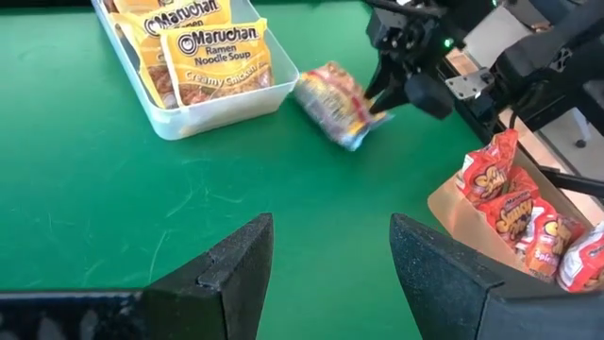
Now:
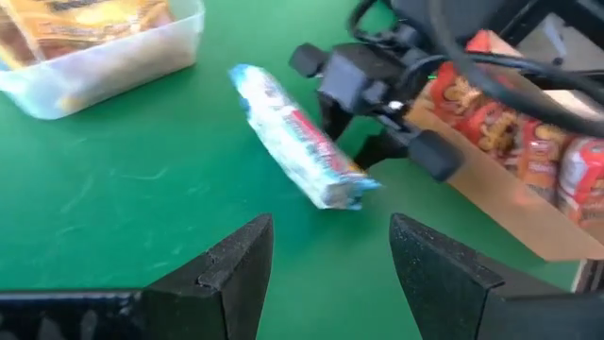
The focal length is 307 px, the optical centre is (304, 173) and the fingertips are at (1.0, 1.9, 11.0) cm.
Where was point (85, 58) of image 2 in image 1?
[209, 105]
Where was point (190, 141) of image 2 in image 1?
[265, 174]
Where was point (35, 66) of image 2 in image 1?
[177, 109]
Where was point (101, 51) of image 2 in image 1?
[221, 101]
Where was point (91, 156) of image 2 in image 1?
[194, 174]
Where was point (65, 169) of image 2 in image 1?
[175, 182]
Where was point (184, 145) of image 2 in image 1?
[261, 178]
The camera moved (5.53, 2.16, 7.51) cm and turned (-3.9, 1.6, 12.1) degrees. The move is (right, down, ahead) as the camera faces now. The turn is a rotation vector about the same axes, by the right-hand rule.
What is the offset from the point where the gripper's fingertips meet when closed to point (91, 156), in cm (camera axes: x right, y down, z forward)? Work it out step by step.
Same point in image 1: (194, 174)
Lens distortion: small
With the camera's turn undone = (194, 174) rotated by (3.9, -1.6, -12.1) degrees = (185, 177)
Disparity in x = 185 - 91 = 94 px
Pixels from centre = 185 - 304 = -119 px
Depth = (focal length * move right - pixels from centre * move ahead) / disparity = (307 * 5.53 - (-119) * 7.51) / 94 = (1697.71 - (-893.69)) / 94 = 2591.4 / 94 = 27.6 cm
Right of the camera ≈ -19.5 cm
Down from the camera ≈ -1.6 cm
Offset = (right, down, depth) - fingertips = (-19.5, -1.6, 27.6) - (1.0, 1.9, 11.0) = (-20.5, -3.5, 16.6) cm
Between the fingers? no
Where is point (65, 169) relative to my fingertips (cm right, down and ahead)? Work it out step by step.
Same point in image 1: (175, 182)
Lens distortion: small
With the camera's turn undone = (175, 182) rotated by (3.9, -1.6, -12.1) degrees = (168, 189)
Disparity in x = 168 - 65 = 103 px
Pixels from centre = 168 - 304 = -136 px
Depth = (focal length * move right - pixels from centre * move ahead) / disparity = (307 * 5.53 - (-136) * 7.51) / 103 = (1697.71 - (-1021.36)) / 103 = 2719.07 / 103 = 26.4 cm
Right of the camera ≈ -20.9 cm
Down from the camera ≈ -0.4 cm
Offset = (right, down, depth) - fingertips = (-20.9, -0.4, 26.4) - (1.0, 1.9, 11.0) = (-21.9, -2.3, 15.4) cm
Between the fingers? no
